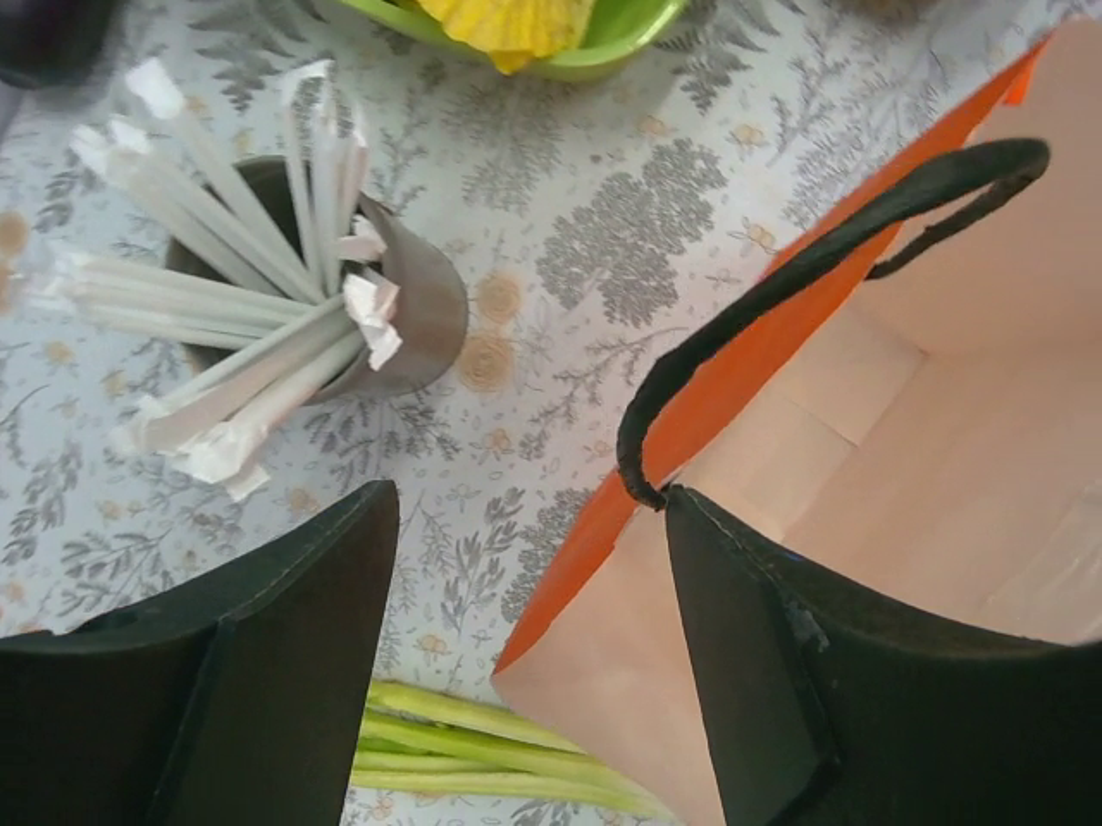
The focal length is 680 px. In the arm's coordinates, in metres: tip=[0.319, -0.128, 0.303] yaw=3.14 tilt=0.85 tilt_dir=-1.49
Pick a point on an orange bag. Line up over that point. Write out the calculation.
Orange bag: at (889, 434)
Spot straight below the gripper: (578, 435)
Offset right in the image ≈ 0.182 m
Offset up in the image ≈ 0.003 m
Image right, in the arm's axes = (cos(yaw), sin(yaw)) = (cos(3.14), sin(3.14)) = (-1.000, 0.002)
Image up, in the arm's axes = (-sin(yaw), cos(yaw)) = (-0.002, -1.000)
Move = offset right · image right + offset up · image up = 0.182 · (-1.000, 0.002) + 0.003 · (-0.002, -1.000) = (-0.182, -0.003) m
Goal = tip + move = (0.319, -0.128) + (-0.182, -0.003) = (0.137, -0.131) m
Distance to move = √((-0.182)² + (-0.003)²) = 0.182 m
Lined up to begin with (within 0.02 m)? 0.182 ≥ 0.02, so no
